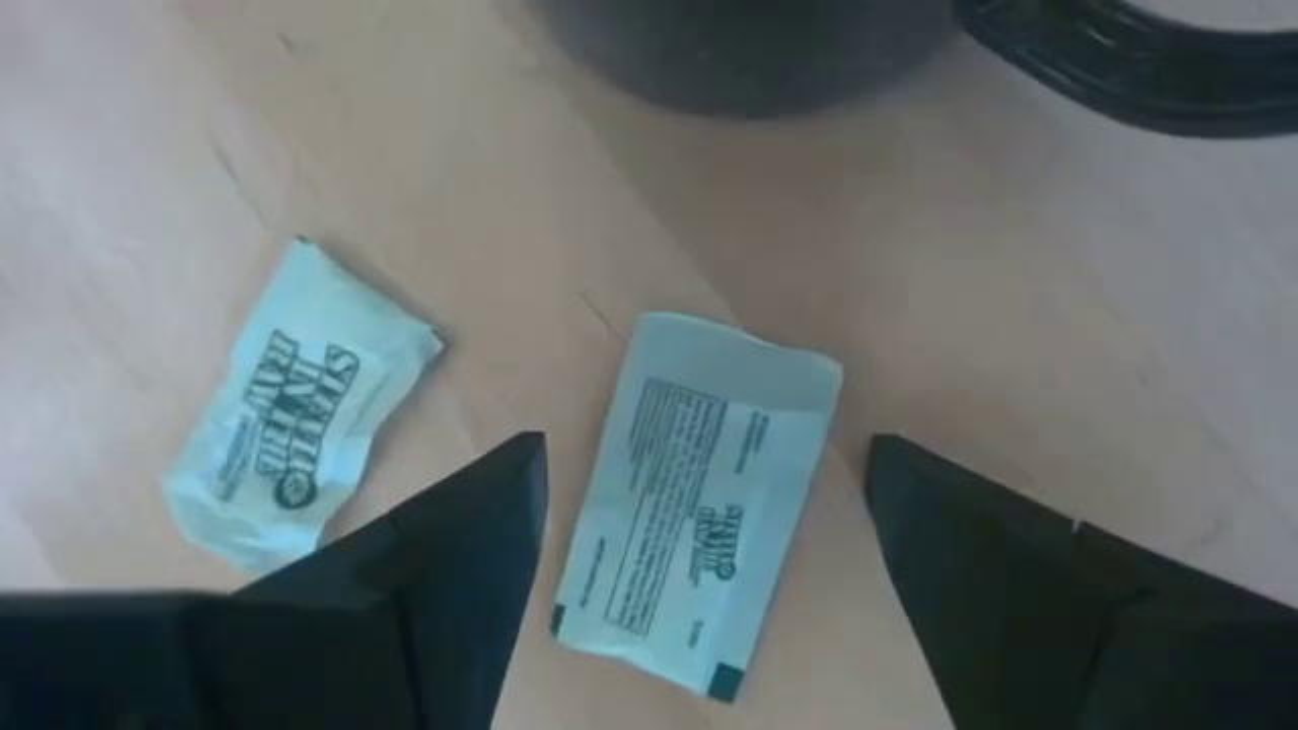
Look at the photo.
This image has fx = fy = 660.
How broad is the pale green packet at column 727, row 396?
1.4 inches
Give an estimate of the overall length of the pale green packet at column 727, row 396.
2.4 inches
